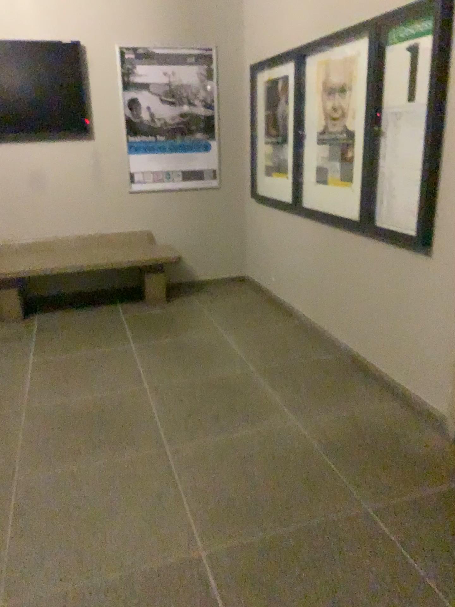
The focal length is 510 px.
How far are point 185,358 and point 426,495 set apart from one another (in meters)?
1.79

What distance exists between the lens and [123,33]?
4.33m

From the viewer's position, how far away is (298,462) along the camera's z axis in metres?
2.33

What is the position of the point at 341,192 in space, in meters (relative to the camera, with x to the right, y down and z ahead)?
(0.74, -0.67, 3.26)

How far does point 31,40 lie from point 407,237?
134 inches

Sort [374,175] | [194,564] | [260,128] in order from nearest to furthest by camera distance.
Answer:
[194,564]
[374,175]
[260,128]

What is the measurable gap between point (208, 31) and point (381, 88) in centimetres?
244

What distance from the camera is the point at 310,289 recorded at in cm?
385

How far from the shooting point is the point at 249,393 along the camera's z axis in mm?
2949

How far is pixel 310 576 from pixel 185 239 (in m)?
3.60

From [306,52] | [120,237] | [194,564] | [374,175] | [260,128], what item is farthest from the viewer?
[120,237]

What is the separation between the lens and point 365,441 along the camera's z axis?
247cm

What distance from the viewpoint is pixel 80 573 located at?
5.78 ft

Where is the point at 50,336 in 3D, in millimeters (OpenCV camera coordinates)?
(-1339, 302, 3855)

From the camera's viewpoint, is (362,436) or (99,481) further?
(362,436)

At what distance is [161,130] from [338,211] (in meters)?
2.07

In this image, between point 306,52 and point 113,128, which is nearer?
point 306,52

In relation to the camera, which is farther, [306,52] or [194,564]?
[306,52]

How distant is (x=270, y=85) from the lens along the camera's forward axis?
4105 millimetres

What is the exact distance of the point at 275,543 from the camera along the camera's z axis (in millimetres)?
1871

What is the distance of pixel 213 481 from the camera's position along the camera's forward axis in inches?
87.4

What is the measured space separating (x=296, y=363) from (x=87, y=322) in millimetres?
1789

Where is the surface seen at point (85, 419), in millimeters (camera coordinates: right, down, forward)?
(-755, 656, 2719)
